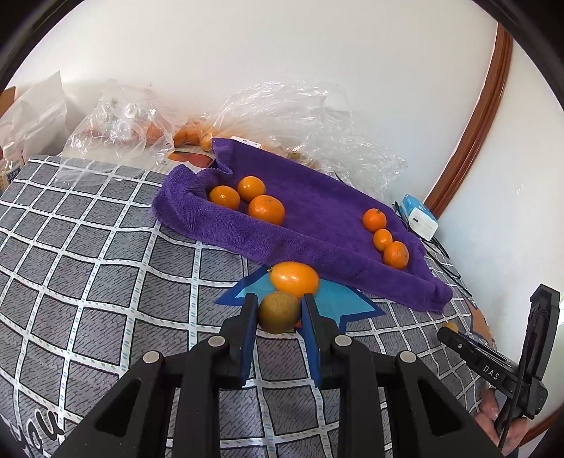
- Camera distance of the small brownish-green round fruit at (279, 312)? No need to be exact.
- 110 mm.
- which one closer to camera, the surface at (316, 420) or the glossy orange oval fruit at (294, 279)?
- The surface at (316, 420).
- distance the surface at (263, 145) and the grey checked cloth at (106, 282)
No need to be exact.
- I get 327 mm.
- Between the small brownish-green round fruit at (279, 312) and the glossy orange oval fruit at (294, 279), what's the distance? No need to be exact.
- I'd say 61 mm.
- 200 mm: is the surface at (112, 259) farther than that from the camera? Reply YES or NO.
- NO
